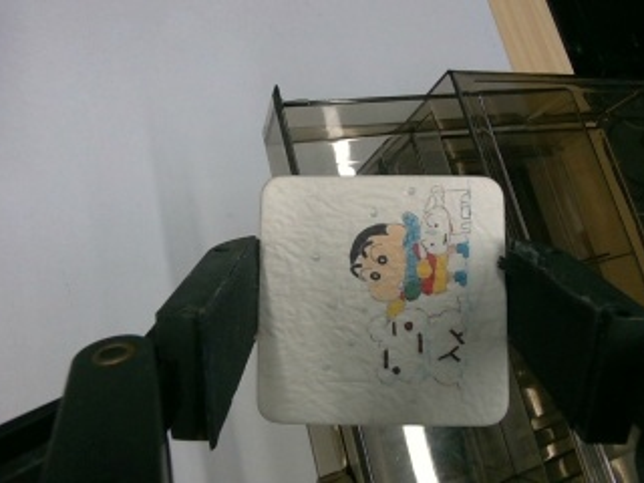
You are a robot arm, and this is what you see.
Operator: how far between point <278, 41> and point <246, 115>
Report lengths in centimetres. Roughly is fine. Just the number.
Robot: 6
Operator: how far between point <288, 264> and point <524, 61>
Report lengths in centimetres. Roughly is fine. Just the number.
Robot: 34
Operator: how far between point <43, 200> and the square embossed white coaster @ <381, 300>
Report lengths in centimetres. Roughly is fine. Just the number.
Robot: 18
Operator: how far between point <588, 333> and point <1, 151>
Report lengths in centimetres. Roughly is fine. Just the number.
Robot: 24
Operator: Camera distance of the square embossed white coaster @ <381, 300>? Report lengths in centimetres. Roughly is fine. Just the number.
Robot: 9
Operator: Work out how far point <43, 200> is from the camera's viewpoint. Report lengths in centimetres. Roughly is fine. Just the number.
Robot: 21
